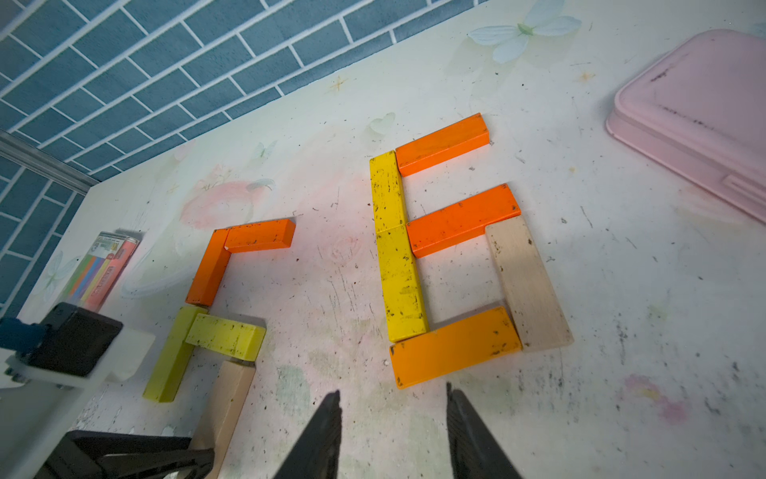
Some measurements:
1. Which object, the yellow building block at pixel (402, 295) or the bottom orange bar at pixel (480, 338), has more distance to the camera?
yellow building block
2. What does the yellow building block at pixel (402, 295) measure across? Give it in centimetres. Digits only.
3.1
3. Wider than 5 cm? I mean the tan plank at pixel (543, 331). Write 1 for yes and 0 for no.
0
